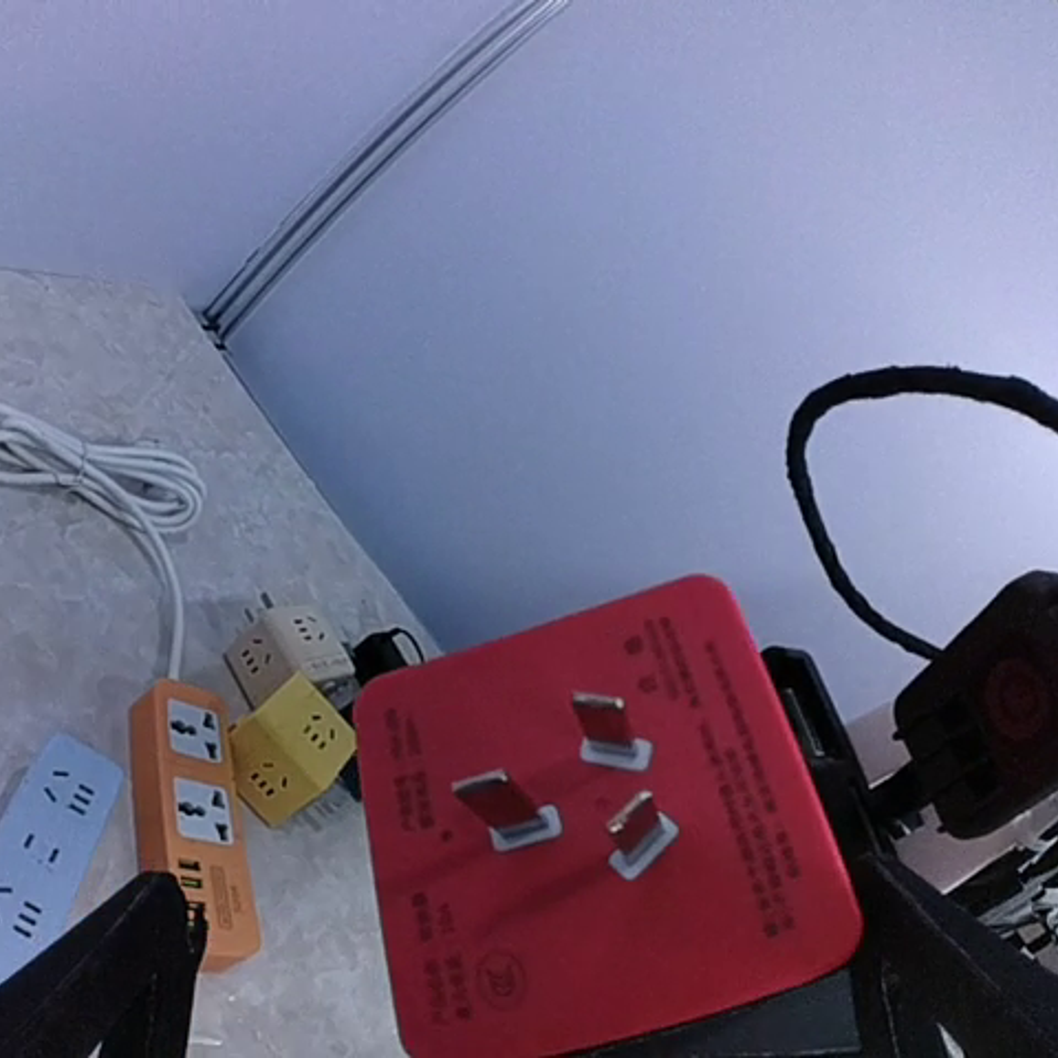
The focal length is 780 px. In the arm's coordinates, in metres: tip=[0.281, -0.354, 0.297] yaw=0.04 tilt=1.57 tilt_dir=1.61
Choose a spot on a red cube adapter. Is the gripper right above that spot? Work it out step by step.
Red cube adapter: at (578, 924)
Where the gripper would land: (514, 916)
Gap right in the picture ≈ 0.001 m
Gap up in the picture ≈ -0.007 m
Picture right, in the arm's axes = (cos(yaw), sin(yaw)) = (cos(0.04), sin(0.04)) = (0.999, 0.040)
Picture up, in the arm's axes = (-sin(yaw), cos(yaw)) = (-0.040, 0.999)
Move = gap right × picture right + gap up × picture up = 0.001 × (0.999, 0.040) + (-0.007) × (-0.040, 0.999) = (0.001, -0.007) m
New position = tip + move = (0.281, -0.354) + (0.001, -0.007) = (0.282, -0.361) m
Distance to move = √(0.001² + (-0.007)²) = 0.007 m
Lined up (within 0.02 m)? 0.007 < 0.02, so yes
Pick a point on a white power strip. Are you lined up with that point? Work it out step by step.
White power strip: at (14, 904)
Where the gripper would land: (514, 916)
Gap right in the picture ≈ -0.024 m
Gap up in the picture ≈ 0.095 m
Picture right, in the arm's axes = (cos(yaw), sin(yaw)) = (cos(0.04), sin(0.04)) = (0.999, 0.040)
Picture up, in the arm's axes = (-sin(yaw), cos(yaw)) = (-0.040, 0.999)
Move = gap right × picture right + gap up × picture up = -0.024 × (0.999, 0.040) + 0.095 × (-0.040, 0.999) = (-0.028, 0.094) m
New position = tip + move = (0.281, -0.354) + (-0.028, 0.094) = (0.253, -0.260) m
Distance to move = √((-0.028)² + 0.094²) = 0.098 m
Lined up (within 0.02 m)? 0.098 ≥ 0.02, so no
